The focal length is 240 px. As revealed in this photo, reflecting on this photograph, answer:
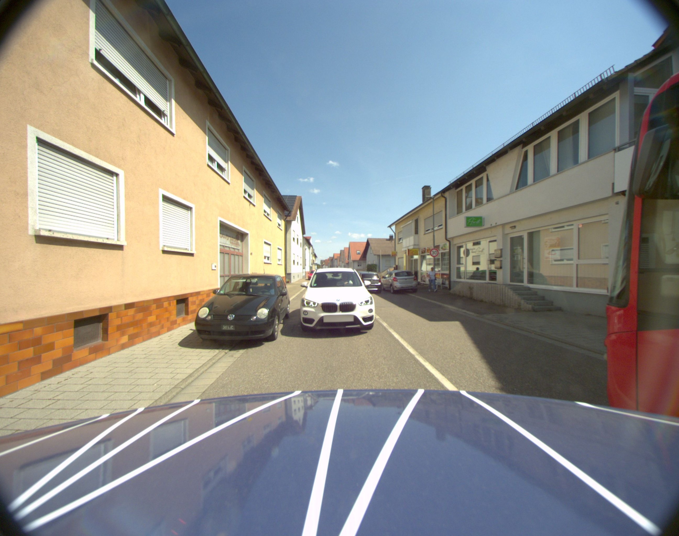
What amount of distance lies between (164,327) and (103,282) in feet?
6.01

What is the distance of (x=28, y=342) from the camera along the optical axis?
3044mm

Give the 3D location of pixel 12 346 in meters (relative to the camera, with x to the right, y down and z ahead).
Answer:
(-3.97, 0.91, 2.89)

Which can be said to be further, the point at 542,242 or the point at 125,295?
the point at 542,242

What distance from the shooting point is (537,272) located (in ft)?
32.0

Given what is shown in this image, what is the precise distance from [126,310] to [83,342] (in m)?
0.84

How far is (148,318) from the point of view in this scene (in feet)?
16.7

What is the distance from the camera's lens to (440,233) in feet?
56.7

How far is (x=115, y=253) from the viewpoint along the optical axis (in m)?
4.30

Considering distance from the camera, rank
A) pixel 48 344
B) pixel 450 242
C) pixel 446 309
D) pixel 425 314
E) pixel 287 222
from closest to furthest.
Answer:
pixel 48 344
pixel 425 314
pixel 446 309
pixel 450 242
pixel 287 222

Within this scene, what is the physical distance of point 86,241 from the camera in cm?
393

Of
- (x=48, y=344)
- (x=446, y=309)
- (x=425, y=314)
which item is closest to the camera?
(x=48, y=344)

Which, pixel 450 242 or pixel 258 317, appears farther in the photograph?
pixel 450 242

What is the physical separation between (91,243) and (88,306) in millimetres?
1060

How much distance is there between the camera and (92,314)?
13.0 ft

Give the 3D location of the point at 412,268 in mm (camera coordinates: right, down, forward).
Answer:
(7274, -192, 24073)

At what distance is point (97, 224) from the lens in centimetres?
412

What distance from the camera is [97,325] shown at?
4.04 meters

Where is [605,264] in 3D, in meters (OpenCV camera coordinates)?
(8.29, -0.20, 7.47)

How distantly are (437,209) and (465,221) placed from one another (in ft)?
21.0

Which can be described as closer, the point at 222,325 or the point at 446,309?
the point at 222,325

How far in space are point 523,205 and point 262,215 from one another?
12845mm

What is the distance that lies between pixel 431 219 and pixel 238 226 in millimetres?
14474
